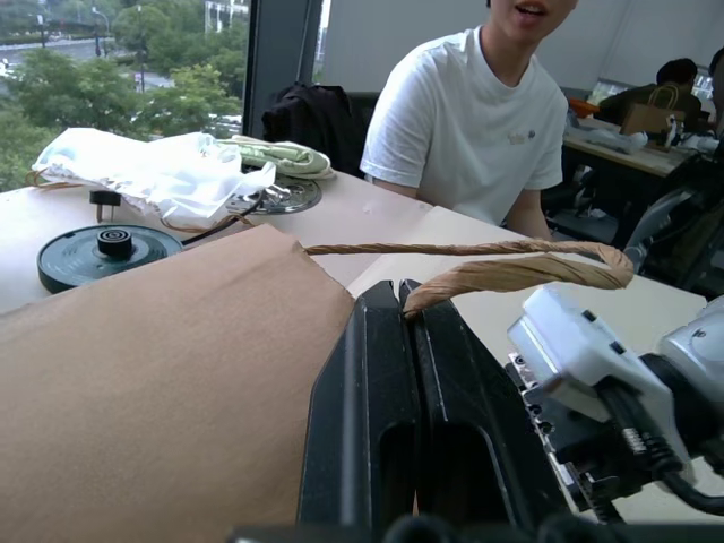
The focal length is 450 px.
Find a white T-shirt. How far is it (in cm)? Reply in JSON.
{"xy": [474, 125], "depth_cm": 85.0}
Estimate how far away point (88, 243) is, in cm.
42.9
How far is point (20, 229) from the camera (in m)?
0.470
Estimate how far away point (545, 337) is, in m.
0.177
